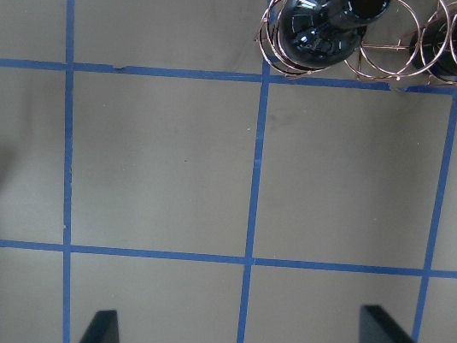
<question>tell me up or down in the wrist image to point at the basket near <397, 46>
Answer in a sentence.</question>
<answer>I'd say up.</answer>
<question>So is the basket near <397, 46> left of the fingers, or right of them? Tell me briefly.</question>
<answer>From what I can see, right.</answer>
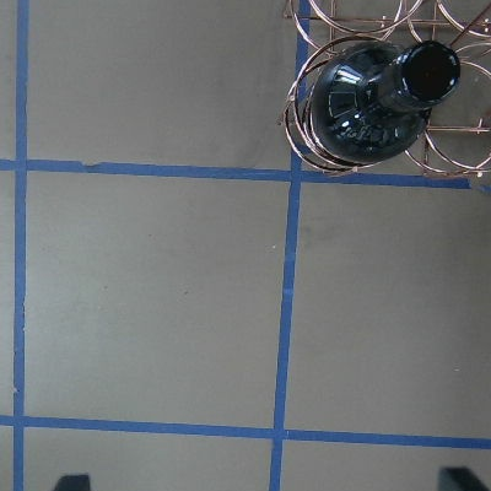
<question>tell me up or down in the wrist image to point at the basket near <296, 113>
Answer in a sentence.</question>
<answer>I'd say up.</answer>
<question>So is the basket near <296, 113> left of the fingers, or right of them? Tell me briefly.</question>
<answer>From what I can see, right.</answer>
